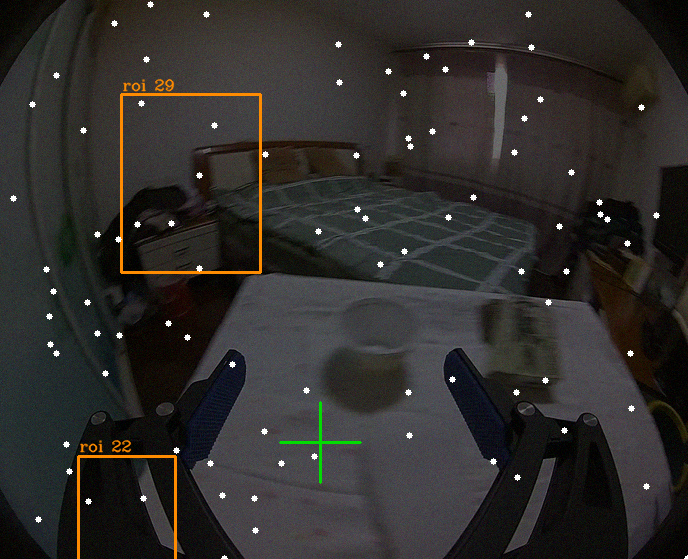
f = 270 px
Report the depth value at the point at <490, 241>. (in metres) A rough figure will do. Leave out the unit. 1.2
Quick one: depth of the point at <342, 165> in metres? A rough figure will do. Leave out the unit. 2.6
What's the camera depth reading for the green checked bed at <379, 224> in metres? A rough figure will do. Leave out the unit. 1.4
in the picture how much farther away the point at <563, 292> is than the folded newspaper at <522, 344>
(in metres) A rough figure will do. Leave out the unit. 1.7
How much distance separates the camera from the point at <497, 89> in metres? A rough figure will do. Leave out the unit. 2.0
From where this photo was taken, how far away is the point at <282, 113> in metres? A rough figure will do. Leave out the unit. 2.1
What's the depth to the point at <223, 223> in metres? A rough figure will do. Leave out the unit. 1.7
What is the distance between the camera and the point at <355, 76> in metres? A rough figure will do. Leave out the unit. 2.5
